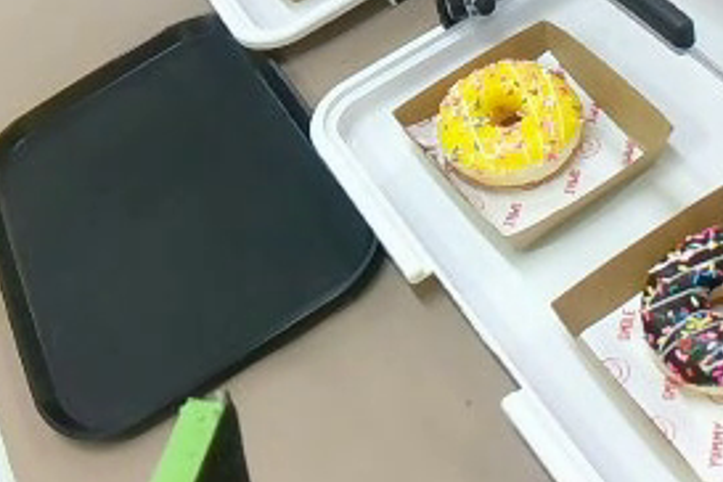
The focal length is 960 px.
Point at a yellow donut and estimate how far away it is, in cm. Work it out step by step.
Position in the image: (507, 125)
Edge pixels: (438, 124), (581, 124)
Apparent size = 581 - 438 = 143 px
True size ≈ 9.2 cm
Depth = focal length · true size / apparent size = 960 · 9.2 / 143 = 61.8 cm
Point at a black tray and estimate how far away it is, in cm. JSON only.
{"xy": [173, 226], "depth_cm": 66.2}
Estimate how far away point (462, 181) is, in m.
0.608
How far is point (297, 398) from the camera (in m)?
0.548
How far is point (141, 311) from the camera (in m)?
0.617
